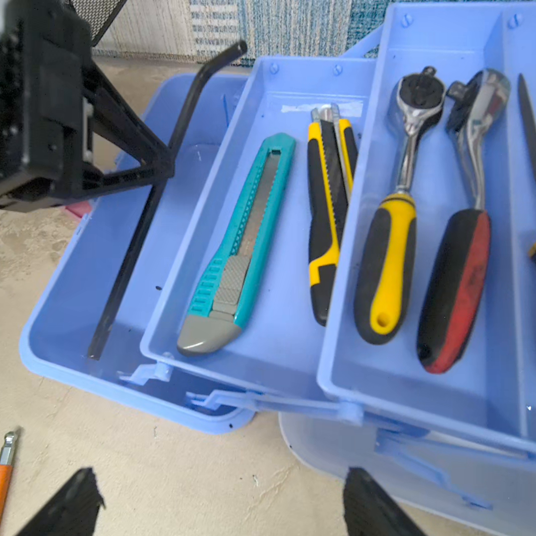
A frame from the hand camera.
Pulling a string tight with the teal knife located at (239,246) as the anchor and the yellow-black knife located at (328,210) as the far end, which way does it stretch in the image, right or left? right
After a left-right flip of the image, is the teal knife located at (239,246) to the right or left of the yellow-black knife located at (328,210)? right
